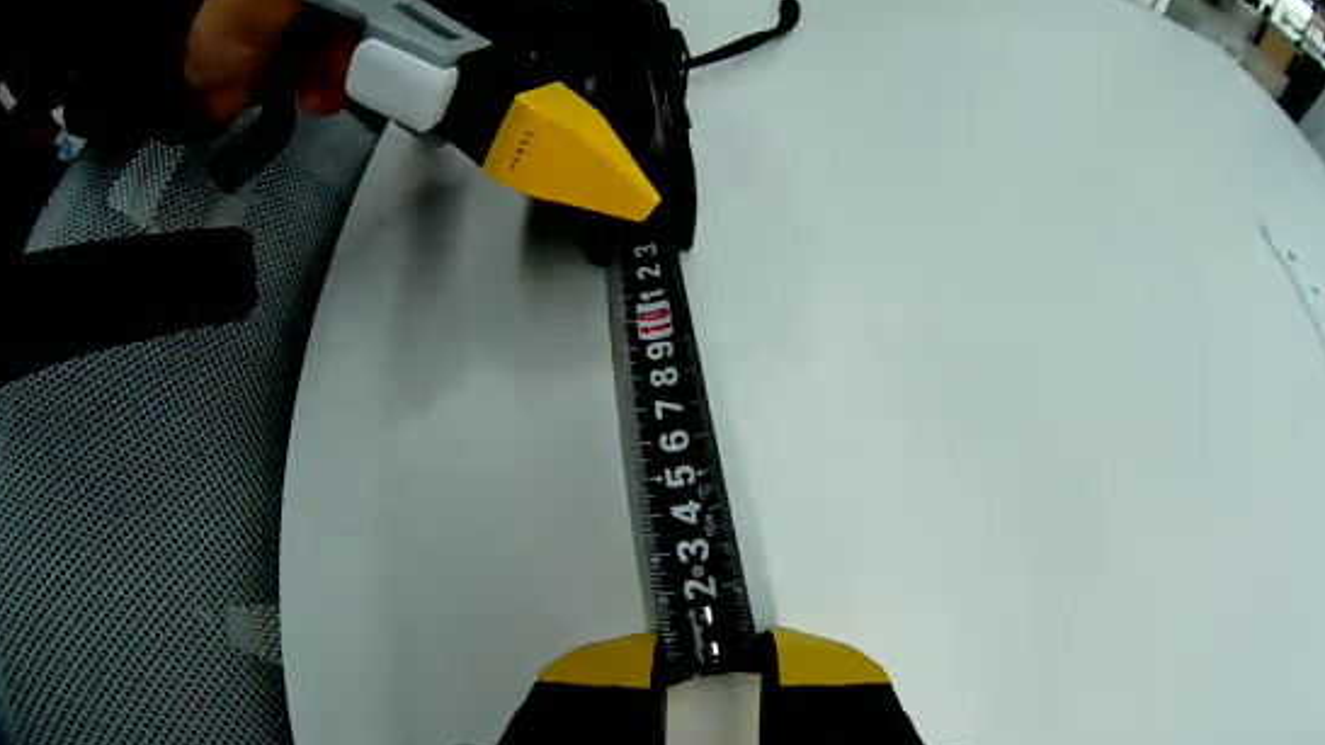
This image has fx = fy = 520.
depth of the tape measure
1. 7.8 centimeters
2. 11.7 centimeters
2
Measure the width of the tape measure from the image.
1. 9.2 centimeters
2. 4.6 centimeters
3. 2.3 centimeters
3
